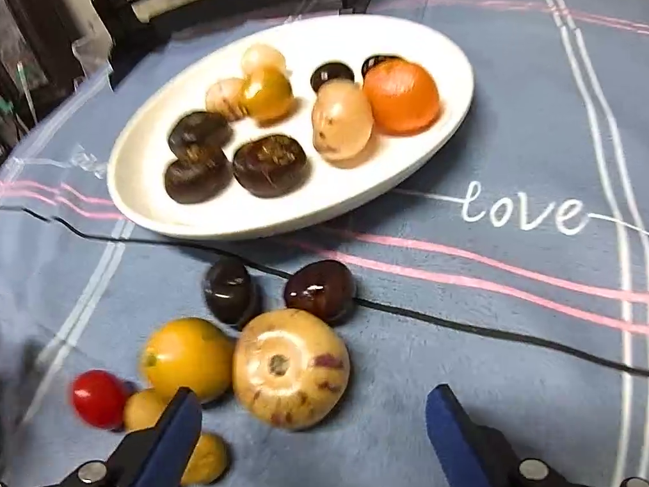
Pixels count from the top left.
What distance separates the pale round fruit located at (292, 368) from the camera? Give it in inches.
I'd say 5.4 inches.

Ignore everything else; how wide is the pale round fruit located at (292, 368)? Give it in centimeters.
About 4.5 centimeters.

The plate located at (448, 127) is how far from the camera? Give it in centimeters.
Depth: 17.5 centimeters.

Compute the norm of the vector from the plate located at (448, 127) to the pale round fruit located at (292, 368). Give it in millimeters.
Approximately 136 millimeters.

